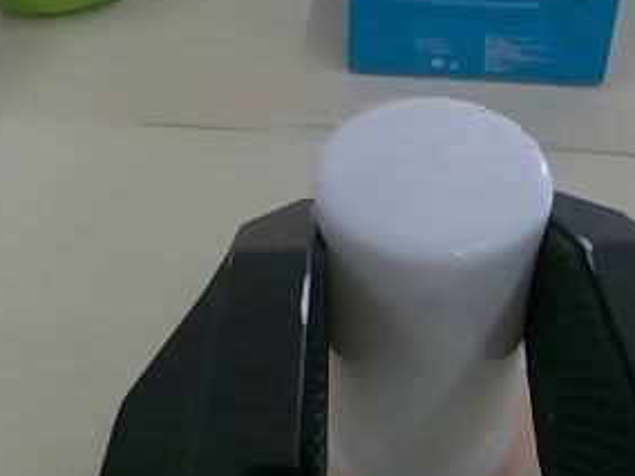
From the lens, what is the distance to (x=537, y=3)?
10.35 inches

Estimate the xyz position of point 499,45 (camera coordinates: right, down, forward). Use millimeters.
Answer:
(58, -61, 274)

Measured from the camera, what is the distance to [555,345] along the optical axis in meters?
0.082

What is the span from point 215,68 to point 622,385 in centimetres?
24.9

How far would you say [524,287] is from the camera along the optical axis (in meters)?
0.086

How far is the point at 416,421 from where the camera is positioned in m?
0.098

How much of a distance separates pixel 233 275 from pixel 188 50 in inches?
9.56

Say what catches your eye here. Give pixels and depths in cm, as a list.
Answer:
- white-capped bottle (432,195): 8.3 cm

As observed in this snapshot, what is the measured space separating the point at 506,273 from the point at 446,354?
0.038ft

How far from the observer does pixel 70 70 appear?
11.70 inches

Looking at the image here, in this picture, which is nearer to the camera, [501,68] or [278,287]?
[278,287]

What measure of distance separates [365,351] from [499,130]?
0.087 ft

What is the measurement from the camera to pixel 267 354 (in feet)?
0.227

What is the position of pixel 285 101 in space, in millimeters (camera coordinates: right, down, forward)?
(-10, -45, 284)

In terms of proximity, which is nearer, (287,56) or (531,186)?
(531,186)

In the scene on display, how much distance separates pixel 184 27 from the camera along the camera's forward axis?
317mm

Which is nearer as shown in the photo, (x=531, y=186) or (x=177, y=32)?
(x=531, y=186)

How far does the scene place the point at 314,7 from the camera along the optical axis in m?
0.325
